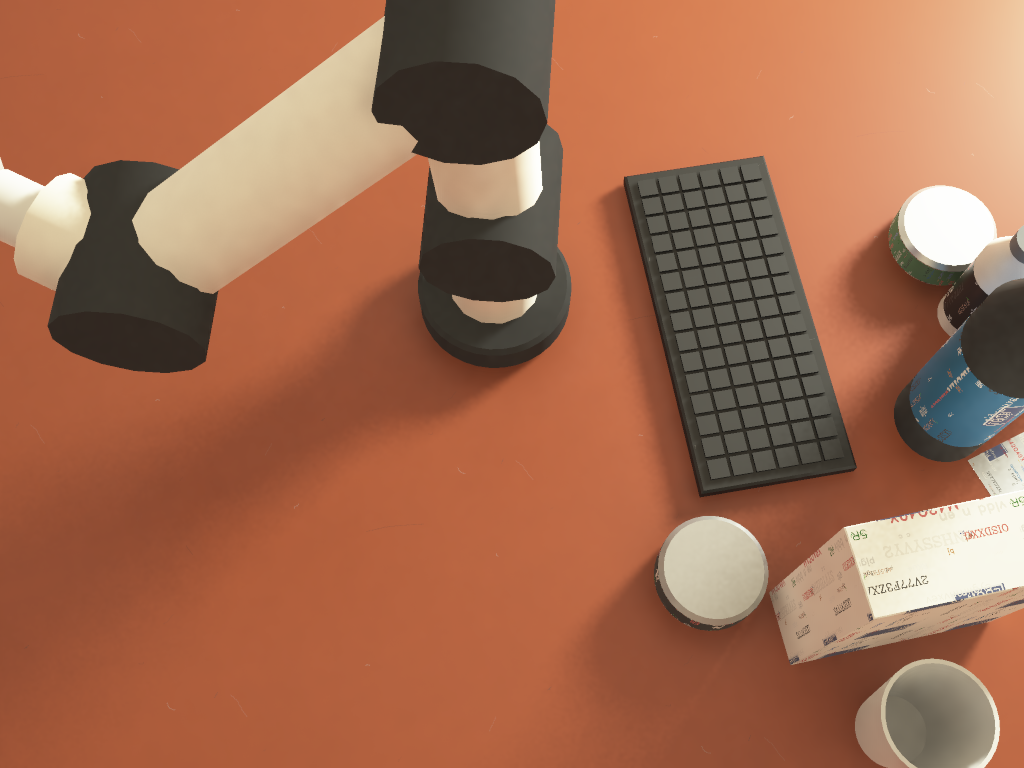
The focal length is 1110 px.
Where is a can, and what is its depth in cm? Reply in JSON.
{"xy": [940, 234], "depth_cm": 96.0}
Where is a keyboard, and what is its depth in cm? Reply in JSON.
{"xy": [736, 328], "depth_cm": 94.7}
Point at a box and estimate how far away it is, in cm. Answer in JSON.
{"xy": [905, 578], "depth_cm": 67.2}
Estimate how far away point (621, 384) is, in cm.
94.7
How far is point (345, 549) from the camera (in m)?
0.895
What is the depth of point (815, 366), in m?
0.935
